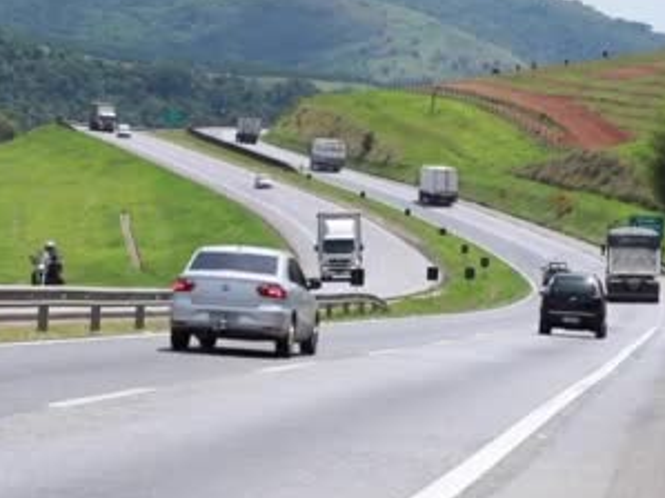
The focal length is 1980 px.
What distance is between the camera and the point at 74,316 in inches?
1496

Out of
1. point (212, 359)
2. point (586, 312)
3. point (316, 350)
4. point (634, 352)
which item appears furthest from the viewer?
point (586, 312)

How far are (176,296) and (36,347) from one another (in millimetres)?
2718

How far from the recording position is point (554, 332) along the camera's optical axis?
51.5 meters

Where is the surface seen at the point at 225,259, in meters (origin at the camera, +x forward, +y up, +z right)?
(29.38, -0.15, -1.59)

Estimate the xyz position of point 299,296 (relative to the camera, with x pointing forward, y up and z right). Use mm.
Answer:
(29369, -709, -495)

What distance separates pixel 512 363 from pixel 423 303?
40368mm

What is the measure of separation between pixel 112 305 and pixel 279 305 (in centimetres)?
895

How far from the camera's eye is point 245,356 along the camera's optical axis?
28.6 meters

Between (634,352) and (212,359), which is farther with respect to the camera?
(634,352)

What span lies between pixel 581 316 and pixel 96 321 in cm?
1708

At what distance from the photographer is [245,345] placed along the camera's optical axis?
33.0 m

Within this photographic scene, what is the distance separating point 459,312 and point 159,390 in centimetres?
5024

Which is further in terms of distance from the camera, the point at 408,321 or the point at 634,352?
the point at 408,321

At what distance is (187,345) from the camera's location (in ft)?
97.1

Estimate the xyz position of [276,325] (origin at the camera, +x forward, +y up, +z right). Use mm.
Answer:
(28387, -1100, -797)

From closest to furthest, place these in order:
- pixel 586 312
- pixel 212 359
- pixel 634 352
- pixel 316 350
pixel 212 359
pixel 316 350
pixel 634 352
pixel 586 312

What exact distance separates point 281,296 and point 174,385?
7724 millimetres

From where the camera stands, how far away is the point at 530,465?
48.9 ft

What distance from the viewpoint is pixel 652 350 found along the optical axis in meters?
42.1

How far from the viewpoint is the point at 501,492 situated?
42.6 feet

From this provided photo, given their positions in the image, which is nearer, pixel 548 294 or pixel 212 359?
pixel 212 359

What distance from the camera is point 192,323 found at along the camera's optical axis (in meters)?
28.5
